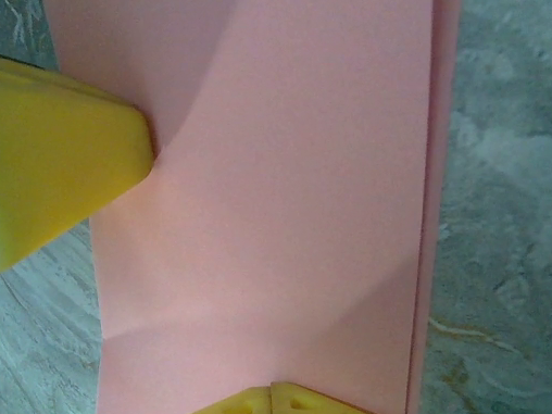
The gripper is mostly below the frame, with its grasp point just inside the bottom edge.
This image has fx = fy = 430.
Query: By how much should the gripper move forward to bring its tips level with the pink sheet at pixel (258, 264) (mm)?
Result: Still 8 mm.
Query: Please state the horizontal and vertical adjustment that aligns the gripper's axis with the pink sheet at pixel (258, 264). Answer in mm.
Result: The gripper should go 3 mm left and 31 mm up.
